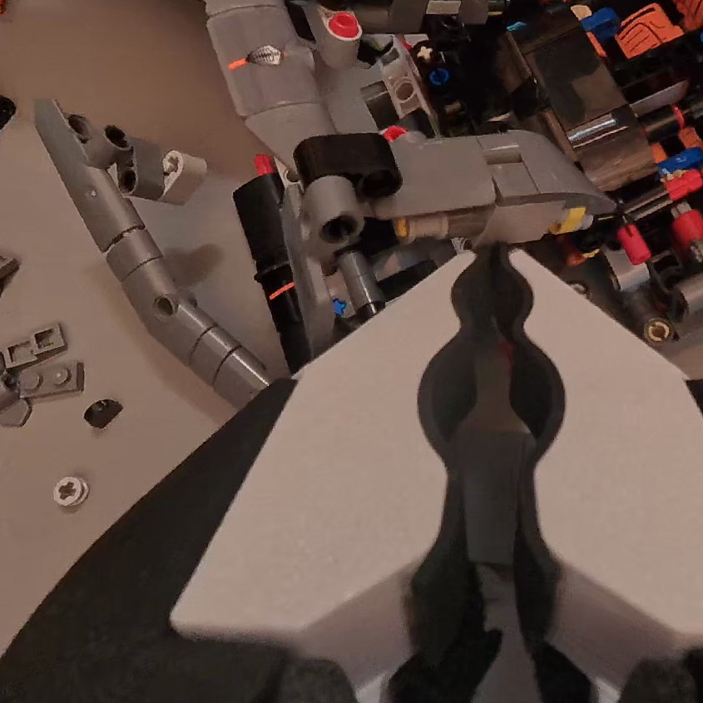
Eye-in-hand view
Looking at this photo, is the grey strip at (144, 254) or the model at (602, 72) farther from where the picture was taken? Use a full sentence. Answer: Of the grey strip at (144, 254) and the model at (602, 72), the one sitting further away is the grey strip.
Looking at this photo, is point (368, 368) or point (178, 160) farther from where the picture was taken? Use a full sentence. Answer: Of point (368, 368) and point (178, 160), the one sitting further away is point (178, 160).
Looking at this photo, is point (586, 267) or point (259, 289) farther from where the picture was taken? Use a full sentence. Answer: Of point (586, 267) and point (259, 289), the one sitting further away is point (259, 289).
Looking at this photo, is point (10, 115) or point (520, 11) farther from where the picture was taken? Use a full sentence. Answer: Of point (10, 115) and point (520, 11), the one sitting further away is point (10, 115).
Estimate, in the real 3D scene, the distance from the grey strip at (144, 254) to the model at (602, 72). (in mm) Use a full sentence. Answer: distance from the grey strip at (144, 254) to the model at (602, 72) is roughly 119 mm
Compute the depth of point (202, 528) in camera coordinates. (in mm) Use a full sentence. Answer: Measured from the camera, point (202, 528) is 79 mm away.
